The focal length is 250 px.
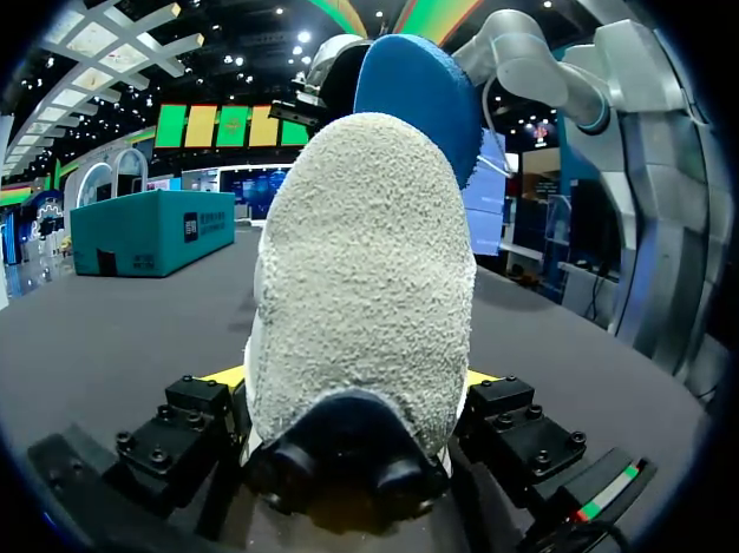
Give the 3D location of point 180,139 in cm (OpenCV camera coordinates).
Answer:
(-421.8, -311.1, 376.5)

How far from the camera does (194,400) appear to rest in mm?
58

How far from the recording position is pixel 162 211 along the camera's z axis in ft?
0.902

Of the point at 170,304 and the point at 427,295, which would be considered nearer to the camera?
the point at 427,295

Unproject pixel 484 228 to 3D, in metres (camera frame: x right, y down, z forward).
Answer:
(1.369, -0.572, 2.711)

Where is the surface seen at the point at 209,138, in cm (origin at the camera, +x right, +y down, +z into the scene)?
(-353.0, -310.7, 410.1)

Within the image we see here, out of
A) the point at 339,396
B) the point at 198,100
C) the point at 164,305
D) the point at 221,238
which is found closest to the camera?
the point at 339,396

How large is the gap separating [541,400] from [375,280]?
15.6 centimetres

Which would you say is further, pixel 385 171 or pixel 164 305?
pixel 164 305

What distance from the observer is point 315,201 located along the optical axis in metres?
0.063

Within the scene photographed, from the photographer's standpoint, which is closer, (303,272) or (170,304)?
(303,272)

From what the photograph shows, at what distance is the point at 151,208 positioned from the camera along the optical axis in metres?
0.262

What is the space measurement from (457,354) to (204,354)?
177 mm

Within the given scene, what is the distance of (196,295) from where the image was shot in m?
0.255

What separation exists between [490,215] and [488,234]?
0.760 feet

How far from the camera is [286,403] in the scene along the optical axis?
5.5cm

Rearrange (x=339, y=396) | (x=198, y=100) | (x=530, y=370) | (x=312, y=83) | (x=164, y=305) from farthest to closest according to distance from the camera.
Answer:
(x=198, y=100), (x=164, y=305), (x=312, y=83), (x=530, y=370), (x=339, y=396)

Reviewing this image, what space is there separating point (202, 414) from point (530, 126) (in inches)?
231.00

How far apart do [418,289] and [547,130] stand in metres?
5.558

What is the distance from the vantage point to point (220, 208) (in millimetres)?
511

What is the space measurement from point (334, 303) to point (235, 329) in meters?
0.180

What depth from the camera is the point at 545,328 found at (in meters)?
0.231

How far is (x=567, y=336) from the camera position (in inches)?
8.22
